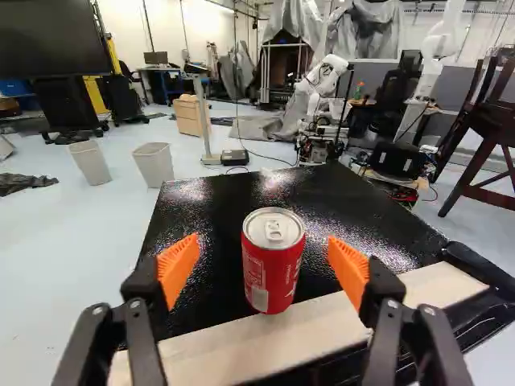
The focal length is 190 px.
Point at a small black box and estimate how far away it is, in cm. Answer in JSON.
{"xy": [234, 157], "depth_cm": 247.6}
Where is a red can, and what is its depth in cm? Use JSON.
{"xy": [273, 269], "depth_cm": 16.4}
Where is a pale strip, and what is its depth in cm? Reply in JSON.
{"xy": [189, 357], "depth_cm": 17.6}
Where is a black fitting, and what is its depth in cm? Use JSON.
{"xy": [482, 268], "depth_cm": 24.4}
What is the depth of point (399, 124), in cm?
203.6
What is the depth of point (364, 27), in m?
3.000
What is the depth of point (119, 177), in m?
2.115
